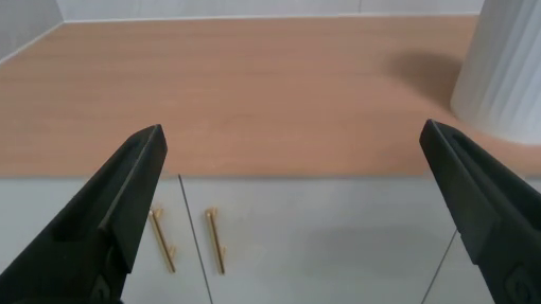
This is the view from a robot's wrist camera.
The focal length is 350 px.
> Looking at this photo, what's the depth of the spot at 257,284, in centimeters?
Roughly 63.4 centimeters
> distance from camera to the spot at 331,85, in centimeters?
Roughly 57.6 centimeters
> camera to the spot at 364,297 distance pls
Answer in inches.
Roughly 26.0 inches
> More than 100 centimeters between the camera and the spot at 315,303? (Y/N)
N
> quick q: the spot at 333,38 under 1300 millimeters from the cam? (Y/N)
Y
